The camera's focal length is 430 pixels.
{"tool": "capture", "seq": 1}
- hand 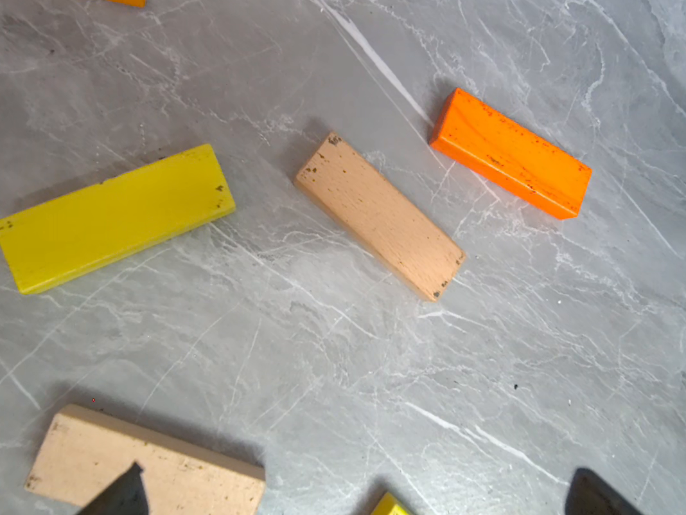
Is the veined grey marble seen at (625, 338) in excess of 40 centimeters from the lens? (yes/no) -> No.
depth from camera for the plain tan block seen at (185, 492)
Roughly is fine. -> 18 centimeters.
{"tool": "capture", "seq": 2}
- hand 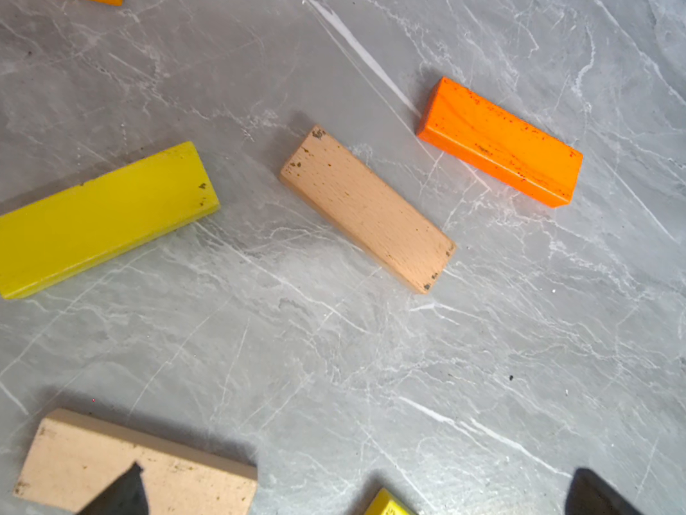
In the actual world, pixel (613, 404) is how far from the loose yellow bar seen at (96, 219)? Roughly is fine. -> 28 centimeters.
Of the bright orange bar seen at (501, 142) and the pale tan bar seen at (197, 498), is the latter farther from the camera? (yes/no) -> No.
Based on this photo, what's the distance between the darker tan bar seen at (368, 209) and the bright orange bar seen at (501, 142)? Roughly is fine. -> 8 centimeters.
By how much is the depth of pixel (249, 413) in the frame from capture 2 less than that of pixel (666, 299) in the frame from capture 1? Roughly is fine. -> 5 centimeters.
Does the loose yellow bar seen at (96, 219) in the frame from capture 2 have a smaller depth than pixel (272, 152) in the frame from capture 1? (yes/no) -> Yes.
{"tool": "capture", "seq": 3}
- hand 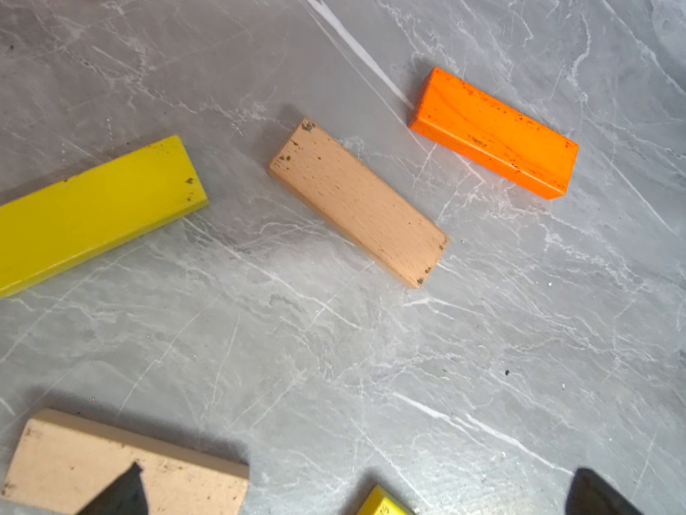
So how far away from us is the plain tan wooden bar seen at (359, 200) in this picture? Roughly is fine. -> 20 centimeters.
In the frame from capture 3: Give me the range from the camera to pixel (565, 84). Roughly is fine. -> 24 centimeters.
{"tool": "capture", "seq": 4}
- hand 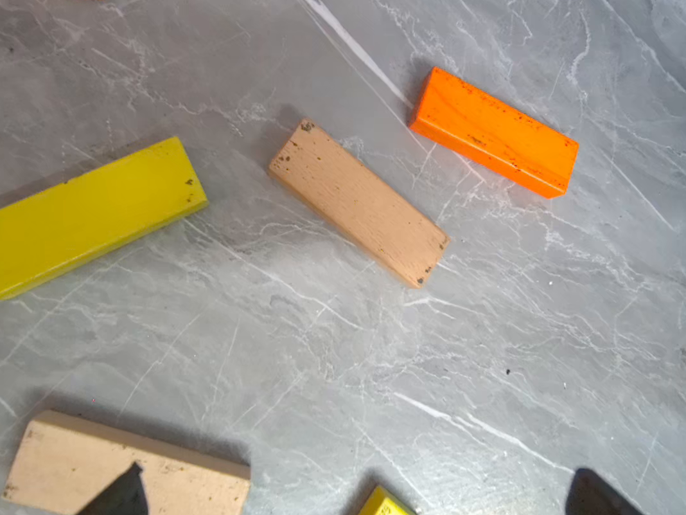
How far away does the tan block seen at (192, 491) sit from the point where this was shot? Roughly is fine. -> 18 centimeters.
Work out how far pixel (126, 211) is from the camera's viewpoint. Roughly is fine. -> 18 centimeters.
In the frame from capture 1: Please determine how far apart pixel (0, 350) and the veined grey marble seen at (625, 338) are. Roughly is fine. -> 31 centimeters.
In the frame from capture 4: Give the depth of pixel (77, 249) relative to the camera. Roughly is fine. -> 18 centimeters.
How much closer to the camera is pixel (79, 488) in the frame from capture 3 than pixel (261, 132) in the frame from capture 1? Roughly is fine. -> 4 centimeters.
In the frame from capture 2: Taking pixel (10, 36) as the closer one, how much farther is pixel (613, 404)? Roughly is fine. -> 5 centimeters.
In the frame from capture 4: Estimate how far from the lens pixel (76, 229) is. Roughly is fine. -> 18 centimeters.
